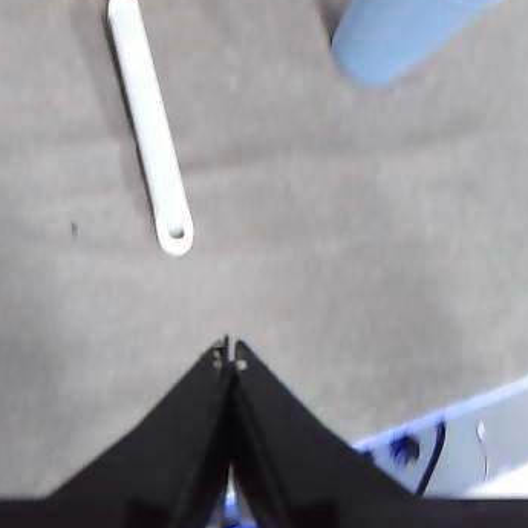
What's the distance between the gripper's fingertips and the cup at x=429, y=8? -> Around 34.6 cm.
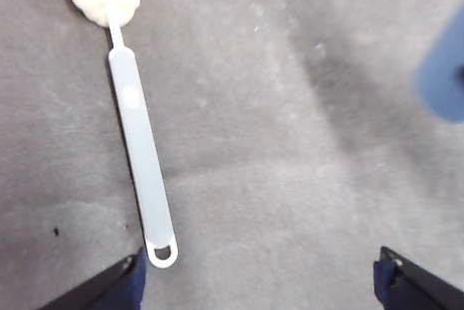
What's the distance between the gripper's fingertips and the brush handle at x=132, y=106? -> Around 22.7 cm.
